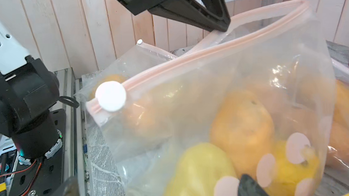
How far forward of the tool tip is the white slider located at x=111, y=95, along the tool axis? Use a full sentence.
The approach depth from the fingertips to the white slider located at x=111, y=95 is about 42 millimeters.

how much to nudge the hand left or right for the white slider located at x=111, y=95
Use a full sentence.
The left-right offset of the white slider located at x=111, y=95 with respect to the end effector is 30 millimeters left.

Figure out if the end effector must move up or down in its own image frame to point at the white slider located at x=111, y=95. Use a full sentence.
For pointing at the white slider located at x=111, y=95, the required shift in the wrist image is up.

